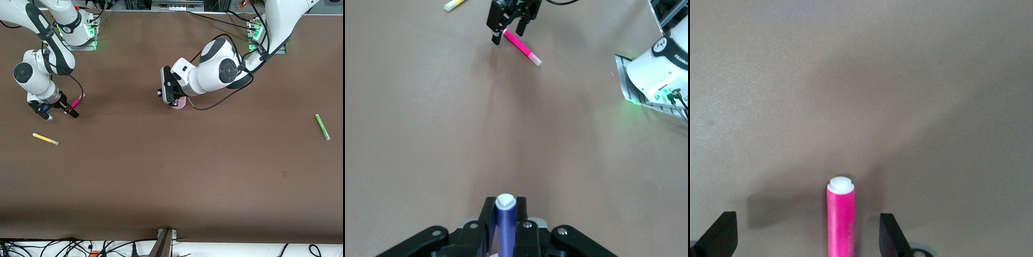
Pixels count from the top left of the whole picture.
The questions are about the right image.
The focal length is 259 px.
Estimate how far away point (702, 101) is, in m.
0.149
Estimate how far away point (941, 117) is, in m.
0.146
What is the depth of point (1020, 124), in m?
0.146
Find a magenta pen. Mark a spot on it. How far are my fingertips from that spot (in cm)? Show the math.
Where the fingertips would meet: at (811, 220), depth ~ 16.4 cm
Magenta pen: at (840, 232), depth ~ 14.9 cm
Ahead = object depth - fingertip depth = 14.9 - 16.4 = -1.5 cm
Right of the fingertips ~ 1.8 cm
Down from the fingertips ~ 0.2 cm
Straight-line distance = sqrt(ahead**2 + right**2 + down**2) = sqrt((-1.5)**2 + 1.8**2 + 0.2**2) = 2.4 cm
